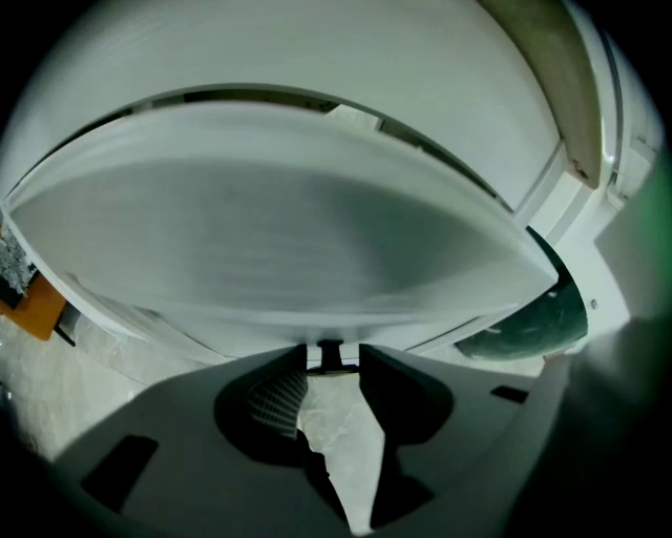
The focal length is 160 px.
Please give distance of point (330, 401) from point (329, 412). (Unit: centimetres)
3.7 centimetres.

In this photo, does point (323, 400) lie less than 30 centimetres from the point the shot was taken from? (yes/no)
No.

Let me know the depth of point (329, 412). (Unit: centimetres)
43.4 centimetres.

Camera-to-point (330, 401) range in centimetres?
45.9 centimetres.

